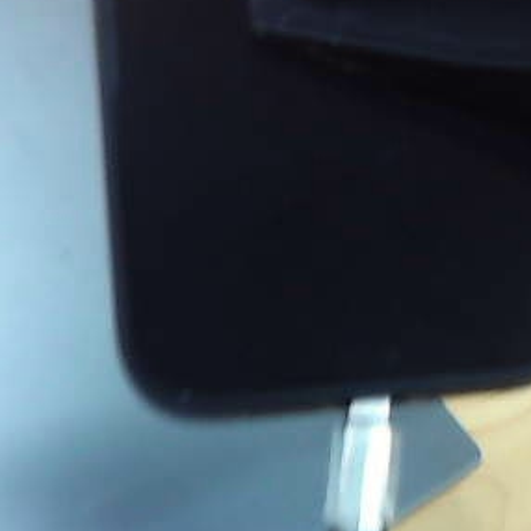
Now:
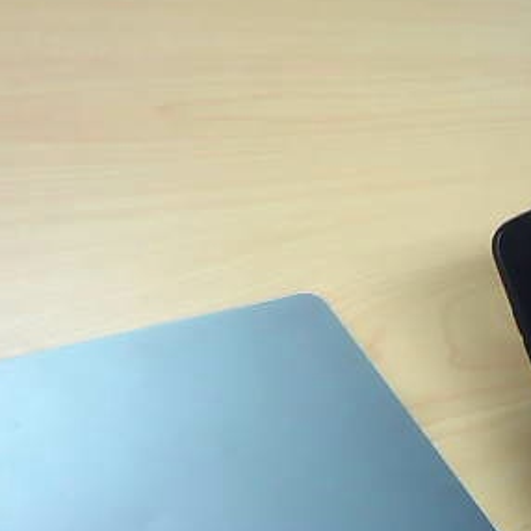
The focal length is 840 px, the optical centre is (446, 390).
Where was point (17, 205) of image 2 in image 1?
out of view
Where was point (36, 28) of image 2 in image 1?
out of view
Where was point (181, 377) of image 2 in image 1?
out of view
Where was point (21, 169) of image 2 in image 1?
out of view
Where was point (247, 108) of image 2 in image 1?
out of view
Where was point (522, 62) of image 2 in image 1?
out of view
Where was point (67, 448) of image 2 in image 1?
out of view
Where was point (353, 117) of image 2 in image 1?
out of view
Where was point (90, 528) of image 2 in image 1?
out of view
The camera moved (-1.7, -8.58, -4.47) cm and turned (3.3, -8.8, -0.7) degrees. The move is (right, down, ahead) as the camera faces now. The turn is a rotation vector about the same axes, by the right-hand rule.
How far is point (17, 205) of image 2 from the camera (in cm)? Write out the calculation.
In image 1: out of view, so can't triangulate
Depth by eye ≈ 37.2 cm
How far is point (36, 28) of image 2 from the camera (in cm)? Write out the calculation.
In image 1: out of view, so can't triangulate
Depth by eye ≈ 45.5 cm
